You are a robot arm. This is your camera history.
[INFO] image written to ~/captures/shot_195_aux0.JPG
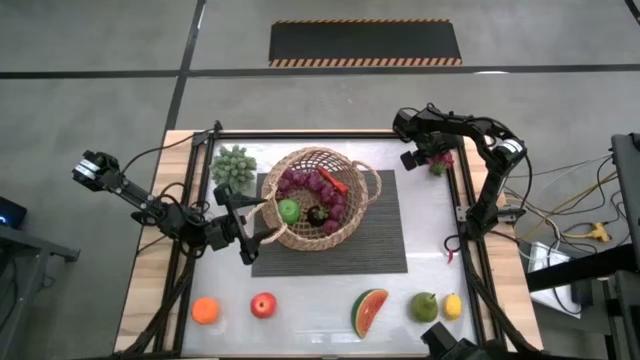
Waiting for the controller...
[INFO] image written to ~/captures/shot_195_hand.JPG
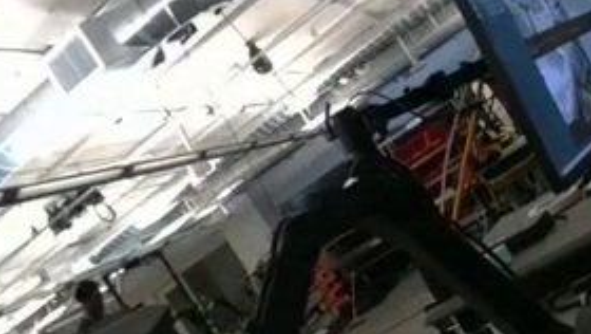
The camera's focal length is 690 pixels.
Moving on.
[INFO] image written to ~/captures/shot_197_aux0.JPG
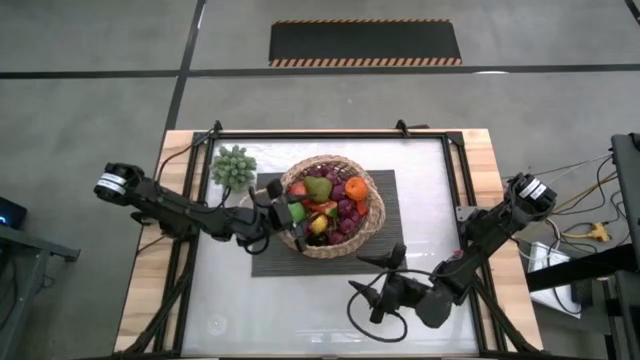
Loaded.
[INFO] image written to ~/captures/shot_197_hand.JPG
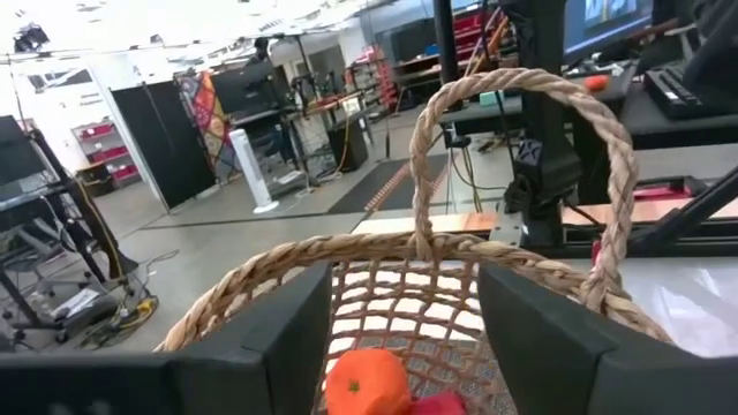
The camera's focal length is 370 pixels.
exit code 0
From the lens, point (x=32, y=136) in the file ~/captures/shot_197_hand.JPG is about 237 cm away.
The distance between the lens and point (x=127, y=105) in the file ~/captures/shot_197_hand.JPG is 422 cm.
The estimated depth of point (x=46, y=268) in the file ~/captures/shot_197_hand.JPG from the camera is 290 cm.
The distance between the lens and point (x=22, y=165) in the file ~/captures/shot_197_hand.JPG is 230 cm.
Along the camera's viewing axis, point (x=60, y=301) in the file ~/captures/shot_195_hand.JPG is 489 cm out.
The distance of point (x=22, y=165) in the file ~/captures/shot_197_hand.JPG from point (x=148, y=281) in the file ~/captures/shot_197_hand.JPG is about 120 cm.
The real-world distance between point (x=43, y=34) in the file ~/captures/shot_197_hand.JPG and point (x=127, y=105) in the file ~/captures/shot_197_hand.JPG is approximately 98 cm.
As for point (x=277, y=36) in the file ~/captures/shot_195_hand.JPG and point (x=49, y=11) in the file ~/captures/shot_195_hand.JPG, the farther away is point (x=277, y=36) in the file ~/captures/shot_195_hand.JPG.
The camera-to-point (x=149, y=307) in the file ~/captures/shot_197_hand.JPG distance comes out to 263 cm.
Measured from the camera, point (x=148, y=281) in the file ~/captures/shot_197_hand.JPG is 306 cm away.
